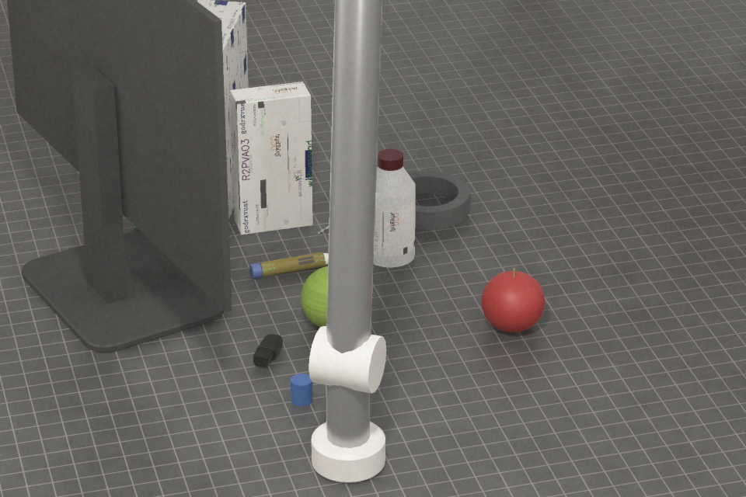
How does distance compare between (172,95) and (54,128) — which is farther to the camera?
(54,128)

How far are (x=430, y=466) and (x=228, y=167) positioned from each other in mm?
576

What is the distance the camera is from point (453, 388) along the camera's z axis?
2.498 metres

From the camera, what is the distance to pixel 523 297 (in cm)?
255.7

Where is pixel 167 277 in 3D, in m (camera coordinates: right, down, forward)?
(-0.238, 0.034, 2.679)

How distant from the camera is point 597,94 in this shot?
3.113 meters

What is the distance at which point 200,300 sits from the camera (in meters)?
2.635

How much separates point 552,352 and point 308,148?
408 mm

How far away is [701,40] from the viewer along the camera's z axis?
128.34 inches

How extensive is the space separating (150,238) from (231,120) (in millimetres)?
261

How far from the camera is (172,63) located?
2.357m

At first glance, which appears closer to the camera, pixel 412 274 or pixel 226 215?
pixel 226 215

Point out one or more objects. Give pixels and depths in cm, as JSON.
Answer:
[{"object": "monitor", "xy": [131, 161], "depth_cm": 252.3}, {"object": "cap", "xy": [301, 390], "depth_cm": 245.7}]

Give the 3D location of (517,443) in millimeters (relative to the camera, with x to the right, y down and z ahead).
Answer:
(151, 203, 2408)

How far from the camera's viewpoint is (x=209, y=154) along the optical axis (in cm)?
233.6

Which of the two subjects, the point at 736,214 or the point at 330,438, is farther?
the point at 736,214

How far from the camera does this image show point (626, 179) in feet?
9.533

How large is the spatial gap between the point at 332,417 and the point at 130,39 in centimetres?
45.9
